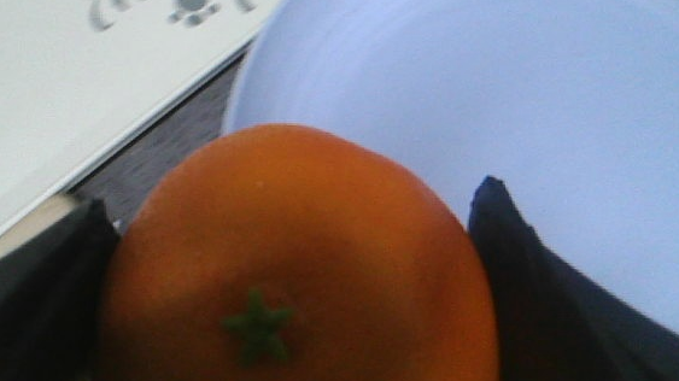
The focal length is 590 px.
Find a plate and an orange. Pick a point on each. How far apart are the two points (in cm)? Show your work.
Plate: at (501, 31), depth ~ 24.8 cm
Orange: at (294, 291), depth ~ 8.4 cm
Gap across the image ~ 10.3 cm
Depth gap = 24.8 - 8.4 = 16.4 cm
Distance = sqrt(gap across the image**2 + depth gap**2) = sqrt(10.3**2 + 16.4**2) = 19.4 cm
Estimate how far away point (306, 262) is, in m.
0.09
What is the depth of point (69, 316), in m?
0.09
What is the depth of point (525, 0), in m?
0.25
